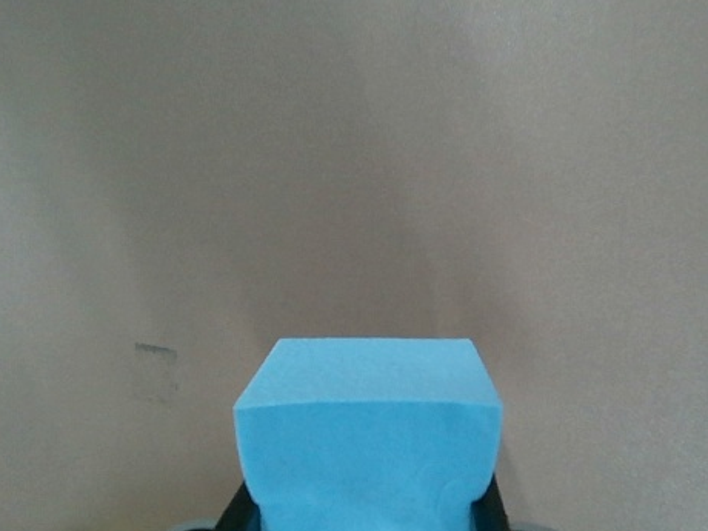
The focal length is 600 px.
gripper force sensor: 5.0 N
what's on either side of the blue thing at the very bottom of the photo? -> black parts, probably the gripper's
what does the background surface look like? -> plain greyish-beige surface
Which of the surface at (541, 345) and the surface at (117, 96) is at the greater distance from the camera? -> The surface at (117, 96)
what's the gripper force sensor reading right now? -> the gripper force sensor reads 5.0 N.
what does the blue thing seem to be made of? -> foam, by the look of it
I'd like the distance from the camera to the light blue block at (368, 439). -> 5.0 in
